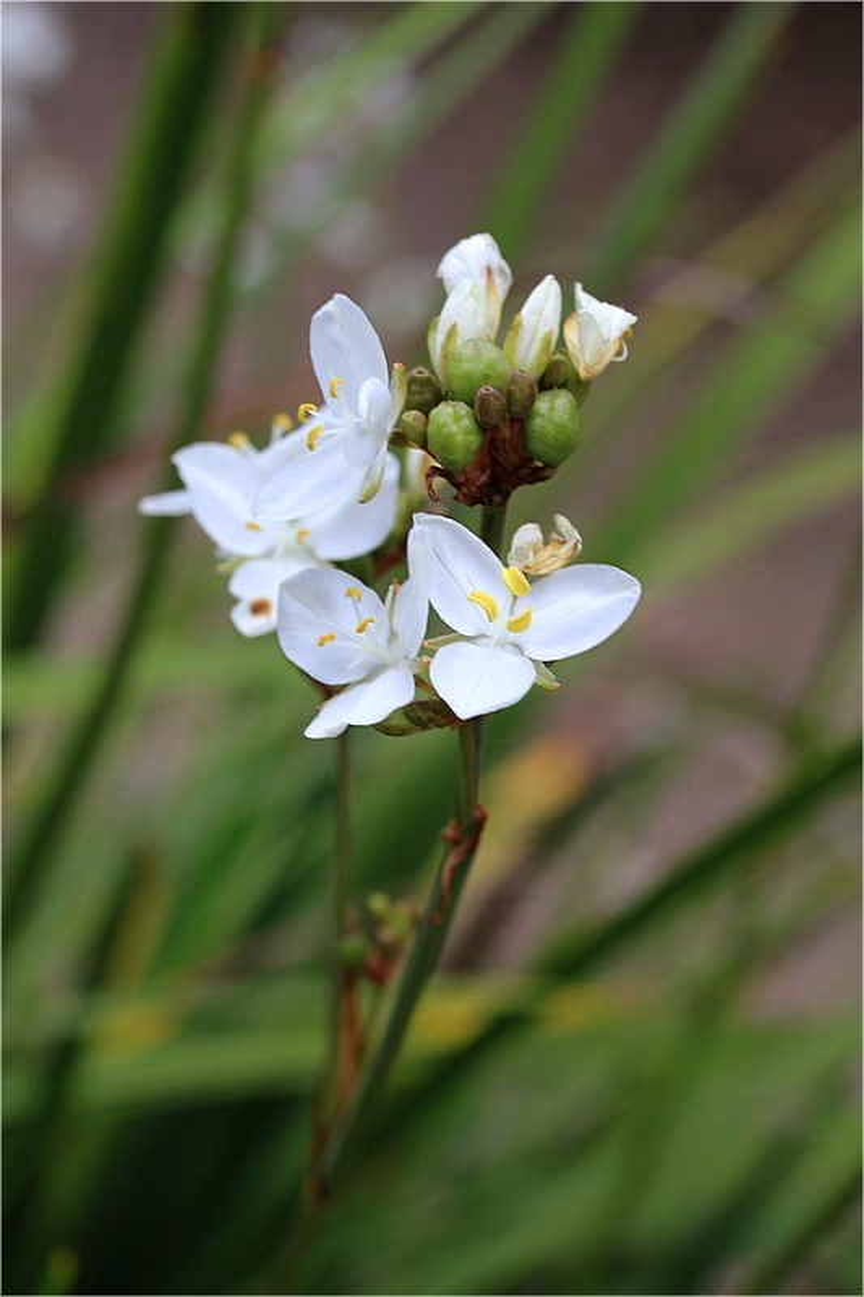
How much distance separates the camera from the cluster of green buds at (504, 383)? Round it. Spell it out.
nineteen centimetres
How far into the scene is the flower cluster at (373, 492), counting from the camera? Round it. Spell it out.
twenty centimetres
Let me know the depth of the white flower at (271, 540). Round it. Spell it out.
twenty-two centimetres
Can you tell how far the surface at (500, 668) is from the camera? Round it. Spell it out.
nineteen centimetres
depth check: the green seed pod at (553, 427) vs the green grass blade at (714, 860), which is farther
the green grass blade
